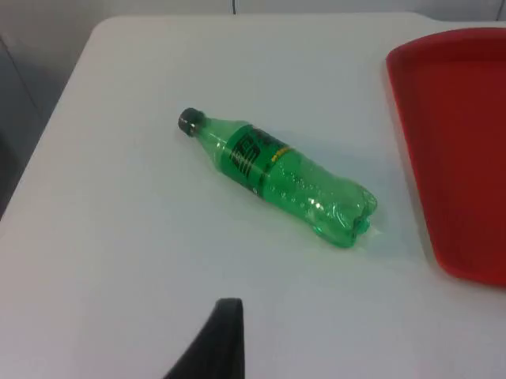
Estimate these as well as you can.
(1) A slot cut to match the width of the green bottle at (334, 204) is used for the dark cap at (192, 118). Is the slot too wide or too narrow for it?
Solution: Too wide
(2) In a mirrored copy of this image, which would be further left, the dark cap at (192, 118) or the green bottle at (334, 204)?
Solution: The green bottle
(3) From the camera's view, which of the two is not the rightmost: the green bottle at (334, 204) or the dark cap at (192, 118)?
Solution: The dark cap
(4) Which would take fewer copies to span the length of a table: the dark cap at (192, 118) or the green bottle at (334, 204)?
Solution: The green bottle
